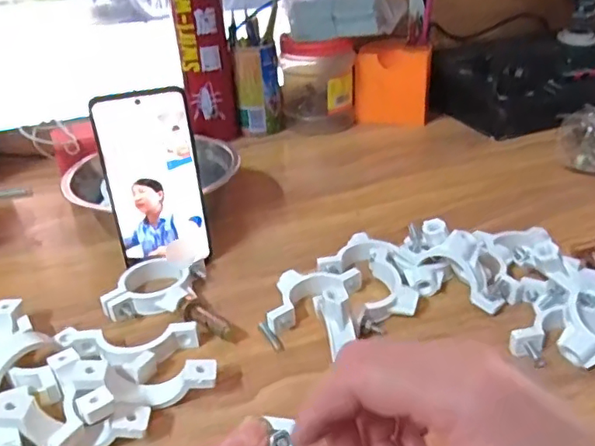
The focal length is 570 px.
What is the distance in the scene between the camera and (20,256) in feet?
1.843

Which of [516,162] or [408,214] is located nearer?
[408,214]

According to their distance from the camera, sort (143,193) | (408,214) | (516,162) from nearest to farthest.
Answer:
(143,193), (408,214), (516,162)

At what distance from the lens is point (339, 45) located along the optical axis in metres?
0.758

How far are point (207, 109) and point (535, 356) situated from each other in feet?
1.658

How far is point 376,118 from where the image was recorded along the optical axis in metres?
0.799

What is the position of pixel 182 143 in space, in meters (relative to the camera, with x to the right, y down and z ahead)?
(-0.095, -0.066, 0.472)

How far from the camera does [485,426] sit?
179mm

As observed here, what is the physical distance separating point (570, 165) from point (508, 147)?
0.281 feet

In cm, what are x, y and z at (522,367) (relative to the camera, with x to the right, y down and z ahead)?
(15.2, 9.7, 38.7)

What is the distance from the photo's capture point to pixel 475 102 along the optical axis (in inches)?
30.18

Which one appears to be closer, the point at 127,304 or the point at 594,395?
the point at 594,395

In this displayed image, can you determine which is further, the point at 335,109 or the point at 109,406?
the point at 335,109

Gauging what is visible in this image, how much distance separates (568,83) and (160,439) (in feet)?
2.220

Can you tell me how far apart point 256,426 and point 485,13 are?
82.3cm

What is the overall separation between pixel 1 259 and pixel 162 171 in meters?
0.205

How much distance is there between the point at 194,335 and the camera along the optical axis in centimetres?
42.1

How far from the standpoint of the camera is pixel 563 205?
58.1 centimetres

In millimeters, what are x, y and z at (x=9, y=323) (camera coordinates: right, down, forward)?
(-218, 76, 433)

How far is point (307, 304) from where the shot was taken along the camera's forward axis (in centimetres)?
45.7

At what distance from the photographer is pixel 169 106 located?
0.460 meters

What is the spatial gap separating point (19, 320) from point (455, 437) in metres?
0.365

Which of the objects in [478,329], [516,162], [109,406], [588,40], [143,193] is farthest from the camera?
[588,40]
